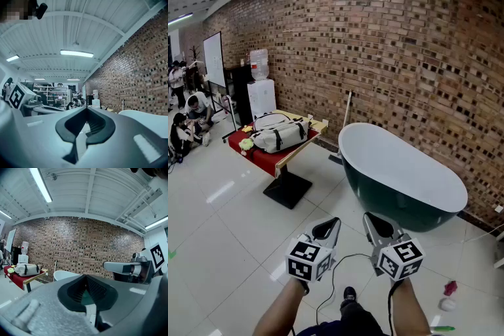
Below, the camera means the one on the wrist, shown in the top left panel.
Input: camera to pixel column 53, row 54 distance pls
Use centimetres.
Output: 190.1 centimetres
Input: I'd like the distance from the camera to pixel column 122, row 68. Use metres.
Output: 1.141 metres
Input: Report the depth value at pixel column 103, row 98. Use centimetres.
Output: 204.2 centimetres
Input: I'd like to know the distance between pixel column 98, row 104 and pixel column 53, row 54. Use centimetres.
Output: 316.6 centimetres
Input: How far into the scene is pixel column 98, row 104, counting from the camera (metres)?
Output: 2.101 metres
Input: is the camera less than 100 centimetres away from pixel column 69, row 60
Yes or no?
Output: no
